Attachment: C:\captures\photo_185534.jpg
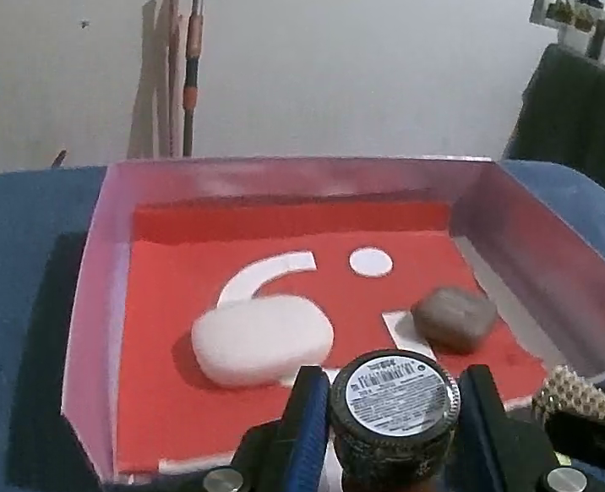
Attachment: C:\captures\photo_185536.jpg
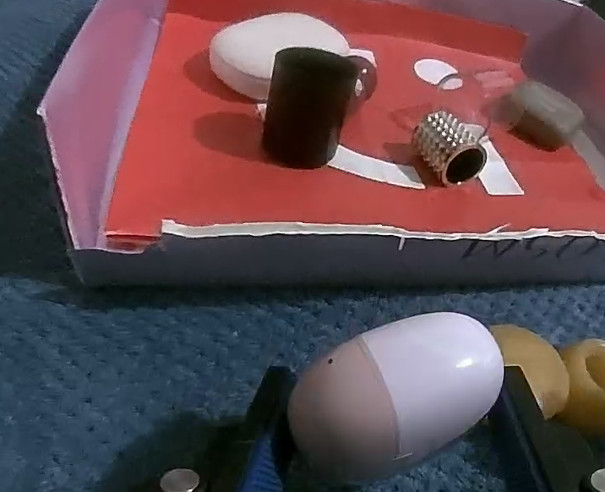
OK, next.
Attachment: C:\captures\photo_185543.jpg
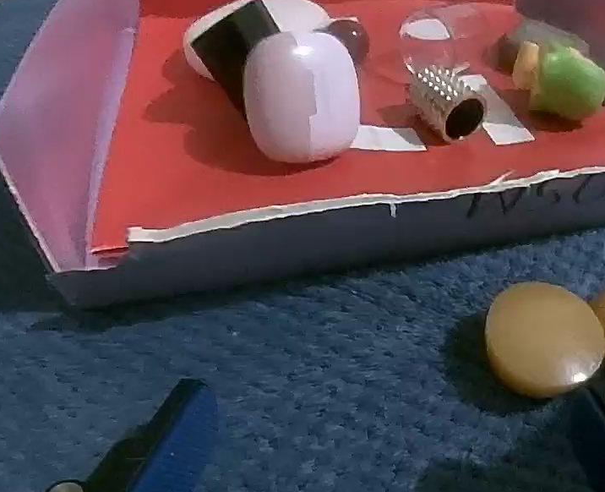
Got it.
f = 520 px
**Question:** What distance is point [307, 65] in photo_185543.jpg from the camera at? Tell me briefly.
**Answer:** Roughly 18 centimeters from the viewpoint.

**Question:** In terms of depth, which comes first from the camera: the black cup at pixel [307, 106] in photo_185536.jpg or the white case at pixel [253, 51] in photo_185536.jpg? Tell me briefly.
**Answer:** Should be the black cup.

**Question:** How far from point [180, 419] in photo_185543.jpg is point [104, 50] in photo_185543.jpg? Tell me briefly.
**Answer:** roughly 21 centimeters

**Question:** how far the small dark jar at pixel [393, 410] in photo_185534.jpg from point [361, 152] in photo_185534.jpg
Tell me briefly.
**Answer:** I get 141 centimeters.

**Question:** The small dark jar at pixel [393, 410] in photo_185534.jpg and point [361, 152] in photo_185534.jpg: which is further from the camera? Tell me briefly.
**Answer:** I think point [361, 152] in photo_185534.jpg.

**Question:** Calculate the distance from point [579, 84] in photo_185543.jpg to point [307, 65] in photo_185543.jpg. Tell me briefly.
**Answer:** About 13 centimeters.

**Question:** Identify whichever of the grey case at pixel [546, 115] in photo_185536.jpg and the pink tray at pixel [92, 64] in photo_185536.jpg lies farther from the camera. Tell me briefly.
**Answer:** That's the grey case.

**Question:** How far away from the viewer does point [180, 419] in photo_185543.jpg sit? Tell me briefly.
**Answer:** 10 centimeters or so.

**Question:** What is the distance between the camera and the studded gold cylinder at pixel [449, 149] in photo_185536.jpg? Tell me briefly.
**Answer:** The depth is 23 centimeters.

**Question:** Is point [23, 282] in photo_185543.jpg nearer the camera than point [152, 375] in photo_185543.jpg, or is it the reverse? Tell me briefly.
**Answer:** It's point [152, 375] in photo_185543.jpg.

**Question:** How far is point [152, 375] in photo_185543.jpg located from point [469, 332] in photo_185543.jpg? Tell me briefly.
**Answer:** approx 10 centimeters

